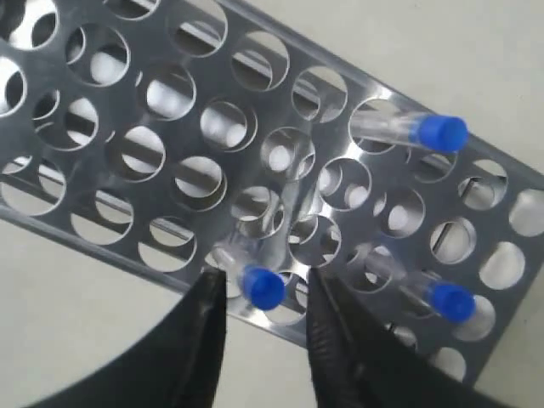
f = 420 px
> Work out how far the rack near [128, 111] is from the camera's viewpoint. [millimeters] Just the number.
151
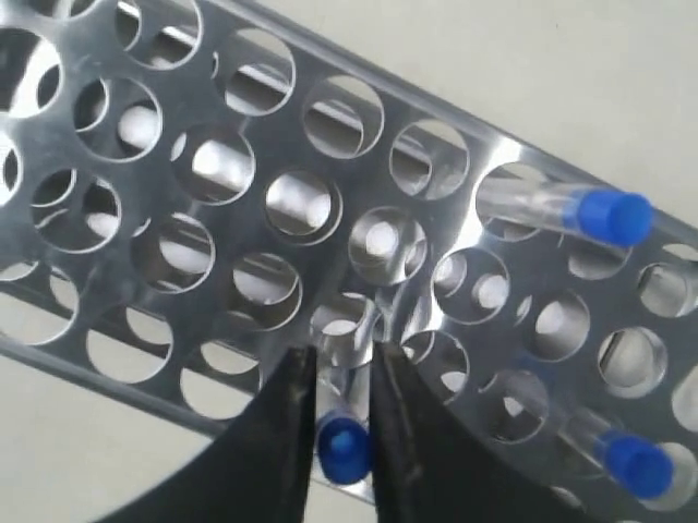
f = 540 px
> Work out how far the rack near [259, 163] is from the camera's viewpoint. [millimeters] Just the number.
144
